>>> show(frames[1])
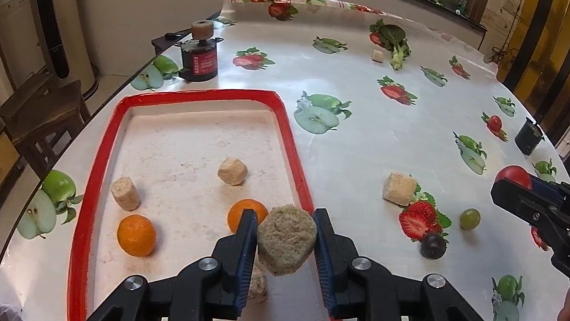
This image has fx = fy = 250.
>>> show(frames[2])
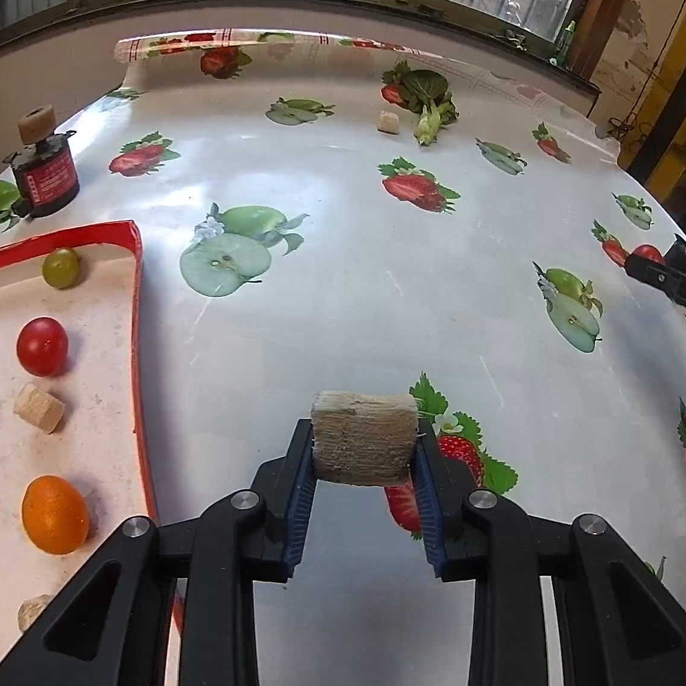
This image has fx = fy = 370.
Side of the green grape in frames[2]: left.
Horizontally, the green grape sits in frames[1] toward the right.
